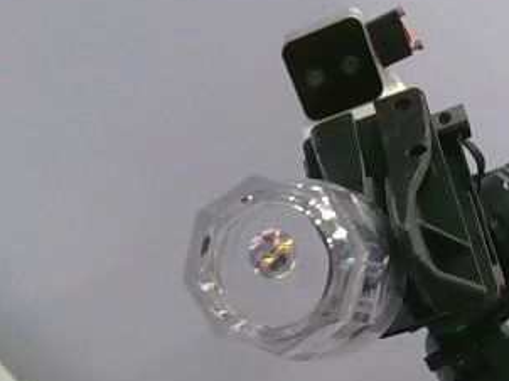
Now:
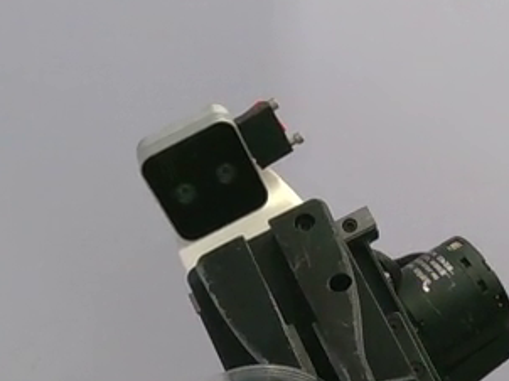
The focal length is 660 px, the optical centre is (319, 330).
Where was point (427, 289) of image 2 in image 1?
[507, 186]
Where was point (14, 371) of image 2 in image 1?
[48, 257]
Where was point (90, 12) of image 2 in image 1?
out of view
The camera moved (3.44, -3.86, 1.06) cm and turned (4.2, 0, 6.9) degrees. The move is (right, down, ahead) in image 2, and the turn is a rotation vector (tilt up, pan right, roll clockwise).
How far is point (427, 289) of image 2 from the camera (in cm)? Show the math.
In image 1: (507, 186)
Lens distortion: small
Without the rotation = (507, 186) rotated by (-4.2, 0, -6.9) degrees = (489, 215)
Disparity in y = 215 - 289 = -74 px
Pixels from centre = 215 - 330 = -115 px
Depth = (focal length · move down - pixels from centre · move ahead) / disparity = (660 · (-3.86) - (-115) · 1.06) / (-74) = (-2547.6 - (-121.9)) / (-74) = -2425.7 / (-74) = 32.8 cm
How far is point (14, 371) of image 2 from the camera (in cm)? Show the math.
In image 1: (48, 257)
Lens distortion: small
Without the rotation = (48, 257) rotated by (-4.2, 0, -6.9) degrees = (45, 338)
Disparity in y = 338 - 371 = -33 px
Pixels from centre = 338 - 330 = 8 px
Depth = (focal length · move down - pixels from centre · move ahead) / disparity = (660 · (-3.86) - 8 · 1.06) / (-33) = (-2547.6 - 8.48) / (-33) = -2556.08 / (-33) = 77.5 cm
